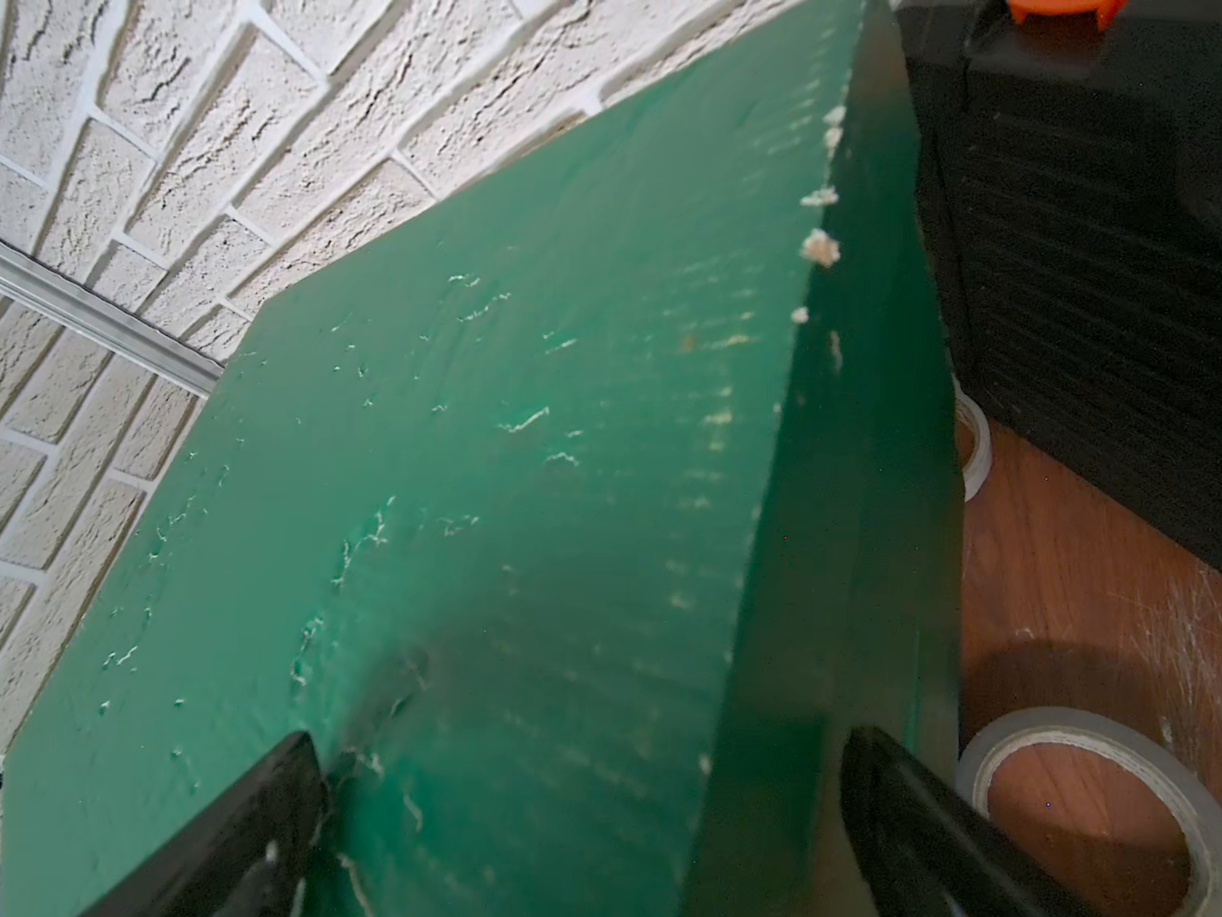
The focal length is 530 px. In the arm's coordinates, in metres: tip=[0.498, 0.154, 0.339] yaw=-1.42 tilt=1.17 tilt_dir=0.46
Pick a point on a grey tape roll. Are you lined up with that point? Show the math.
Grey tape roll: at (1079, 731)
Where the gripper would land if lowered straight down: (594, 764)
Error right in the image: about 0.091 m
Error up in the image: about 0.035 m
Image right, in the arm's axes = (cos(yaw), sin(yaw)) = (cos(-1.42), sin(-1.42)) = (0.150, -0.989)
Image up, in the arm's axes = (-sin(yaw), cos(yaw)) = (0.989, 0.150)
Move = error right * image right + error up * image up = 0.091 * (0.150, -0.989) + 0.035 * (0.989, 0.150) = (0.048, -0.085) m
Target = tip + move = (0.498, 0.154) + (0.048, -0.085) = (0.546, 0.069) m
Distance to move = sqrt(0.048^2 + (-0.085)^2) = 0.098 m
Lined up (within 0.02 m)? 0.098 >= 0.02, so no
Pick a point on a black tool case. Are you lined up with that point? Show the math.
Black tool case: at (1141, 161)
Where the gripper would land if lowered straight down: (594, 764)
Error right in the image: about 0.147 m
Error up in the image: about 0.146 m
Image right, in the arm's axes = (cos(yaw), sin(yaw)) = (cos(-1.42), sin(-1.42)) = (0.150, -0.989)
Image up, in the arm's axes = (-sin(yaw), cos(yaw)) = (0.989, 0.150)
Move = error right * image right + error up * image up = 0.147 * (0.150, -0.989) + 0.146 * (0.989, 0.150) = (0.166, -0.123) m
Target = tip + move = (0.498, 0.154) + (0.166, -0.123) = (0.664, 0.031) m
Distance to move = sqrt(0.166^2 + (-0.123)^2) = 0.207 m
Lined up (within 0.02 m)? 0.207 >= 0.02, so no
